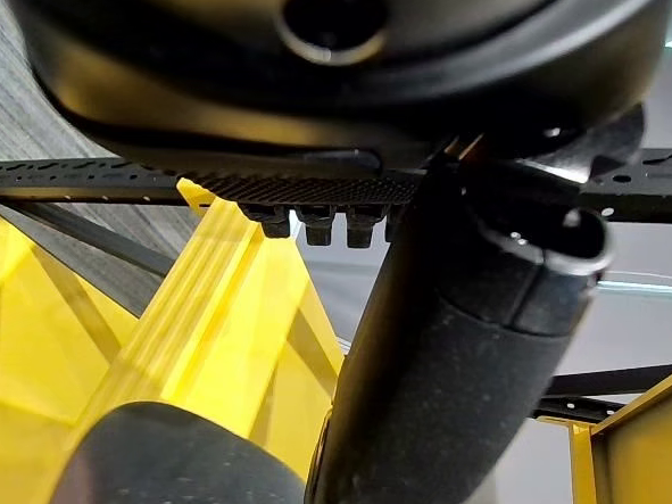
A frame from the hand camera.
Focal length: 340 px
Query: Distance of point column 588, row 429 from the lens?
A: 301 mm
B: 114 mm
C: 490 mm
D: 185 mm
Result: C
Query: Distance of point column 500, row 389 from the lens?
A: 129 mm
B: 183 mm
C: 64 mm
D: 91 mm
Result: C
Query: Distance of point column 132, row 344 from the lens?
A: 513 mm
B: 250 mm
Result: B
Query: Distance of point column 138, row 427 from the lens?
A: 97 mm
B: 33 mm
C: 57 mm
D: 166 mm
Result: D
Query: Distance of point column 386, row 295 from the lens?
A: 44 mm
B: 73 mm
Result: B
Query: Distance of point column 263, row 262 from the lens?
A: 3223 mm
B: 309 mm
C: 1476 mm
D: 675 mm
Result: B
Query: Quick one: depth of point column 68, row 292?
A: 1086 mm
B: 593 mm
C: 1991 mm
D: 3649 mm
Result: B
Query: Quick check: how far is point column 68, row 292 from point column 132, row 344?
A: 118 mm
B: 457 mm
C: 900 mm
D: 232 mm
Result: B
